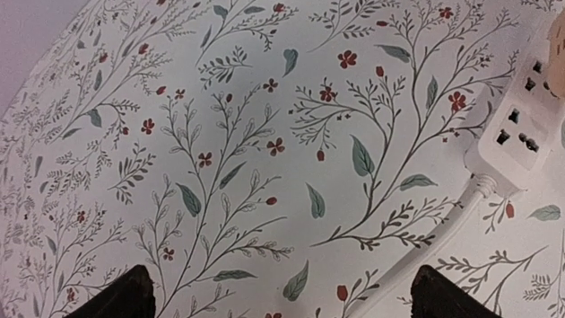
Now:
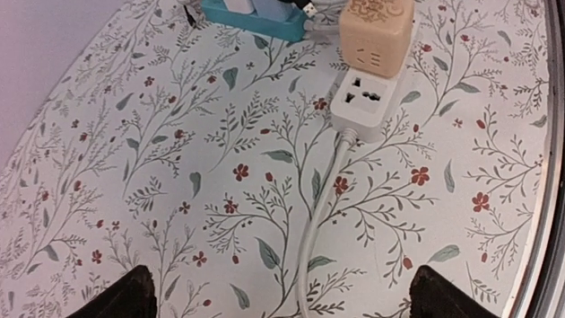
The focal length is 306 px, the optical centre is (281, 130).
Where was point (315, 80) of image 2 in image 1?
out of view
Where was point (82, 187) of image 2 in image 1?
[149, 50]
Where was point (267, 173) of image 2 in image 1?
[378, 67]
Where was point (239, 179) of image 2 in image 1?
[344, 66]
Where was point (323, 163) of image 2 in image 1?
[442, 72]
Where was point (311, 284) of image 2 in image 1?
[404, 205]
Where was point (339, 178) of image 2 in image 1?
[457, 93]
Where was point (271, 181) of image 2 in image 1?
[381, 76]
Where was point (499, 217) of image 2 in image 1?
out of view
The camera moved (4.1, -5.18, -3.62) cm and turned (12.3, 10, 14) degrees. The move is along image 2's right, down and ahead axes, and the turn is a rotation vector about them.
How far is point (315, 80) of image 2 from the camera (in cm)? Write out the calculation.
Same point in image 1: out of view, so can't triangulate
Depth by eye: about 32.7 cm
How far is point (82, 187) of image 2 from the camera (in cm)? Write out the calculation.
Same point in image 1: (149, 50)
Lens distortion: too large to triangulate
Depth by eye: about 33.3 cm
